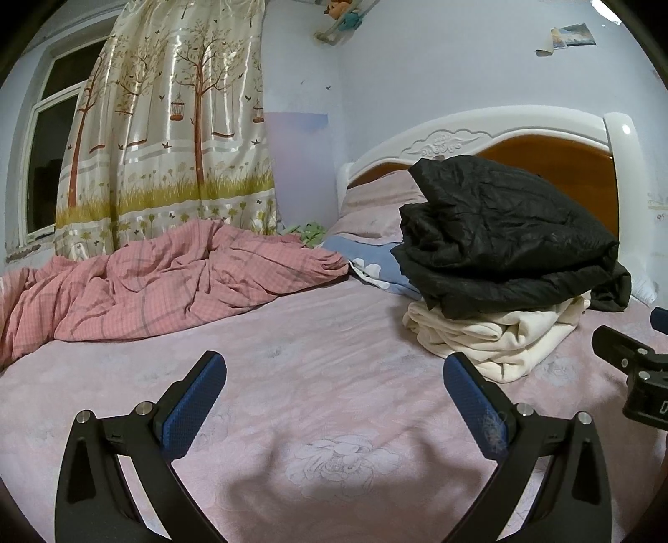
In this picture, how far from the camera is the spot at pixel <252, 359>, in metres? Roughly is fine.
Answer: 0.34m
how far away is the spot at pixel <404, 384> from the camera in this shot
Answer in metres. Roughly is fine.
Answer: 0.25m
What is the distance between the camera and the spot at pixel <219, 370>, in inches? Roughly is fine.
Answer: 4in
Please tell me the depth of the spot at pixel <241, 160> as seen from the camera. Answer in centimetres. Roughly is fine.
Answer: 111cm
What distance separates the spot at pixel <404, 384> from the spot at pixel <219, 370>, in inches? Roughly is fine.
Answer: 8in
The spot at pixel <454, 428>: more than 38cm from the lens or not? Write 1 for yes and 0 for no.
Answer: 0
